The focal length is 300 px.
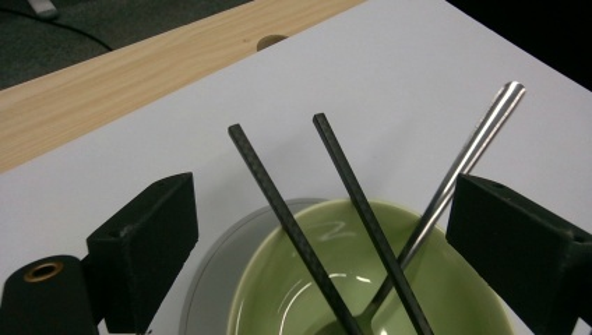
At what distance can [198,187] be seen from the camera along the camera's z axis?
214 mm

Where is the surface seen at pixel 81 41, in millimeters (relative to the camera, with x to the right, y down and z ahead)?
(-801, -473, 1122)

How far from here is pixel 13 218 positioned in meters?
0.185

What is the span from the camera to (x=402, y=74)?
0.308 meters

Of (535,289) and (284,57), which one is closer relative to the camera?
(535,289)

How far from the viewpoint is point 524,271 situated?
0.231ft

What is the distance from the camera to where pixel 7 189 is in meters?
0.193

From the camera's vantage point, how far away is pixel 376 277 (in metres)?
0.178

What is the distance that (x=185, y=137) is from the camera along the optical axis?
232mm

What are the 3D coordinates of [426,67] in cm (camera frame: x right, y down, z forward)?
(13.8, -10.6, 31.9)

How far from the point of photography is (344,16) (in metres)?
0.342

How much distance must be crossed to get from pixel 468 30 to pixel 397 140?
0.704 ft

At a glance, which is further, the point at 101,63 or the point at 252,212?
the point at 101,63

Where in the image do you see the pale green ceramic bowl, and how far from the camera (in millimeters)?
(447, 286), 155 millimeters

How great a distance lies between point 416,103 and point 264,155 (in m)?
0.159

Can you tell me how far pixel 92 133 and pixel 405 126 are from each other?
10.02 inches

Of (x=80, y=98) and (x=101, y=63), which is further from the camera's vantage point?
(x=101, y=63)

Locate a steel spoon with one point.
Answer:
(458,168)

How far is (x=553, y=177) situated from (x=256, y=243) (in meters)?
0.272
